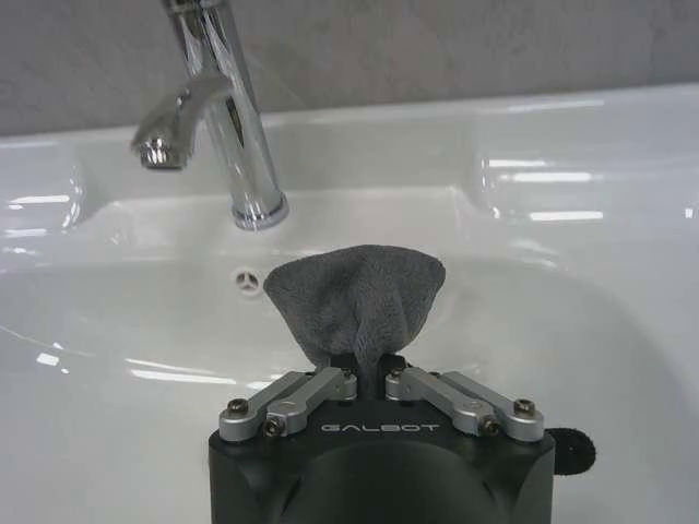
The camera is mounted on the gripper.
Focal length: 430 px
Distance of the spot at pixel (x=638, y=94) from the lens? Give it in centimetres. 31.6 centimetres
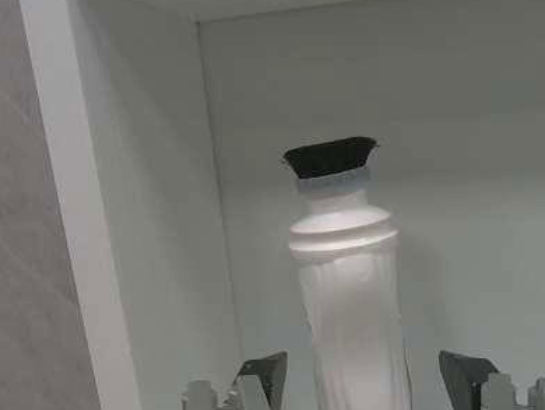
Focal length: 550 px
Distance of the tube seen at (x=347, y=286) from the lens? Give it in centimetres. 17.6 centimetres
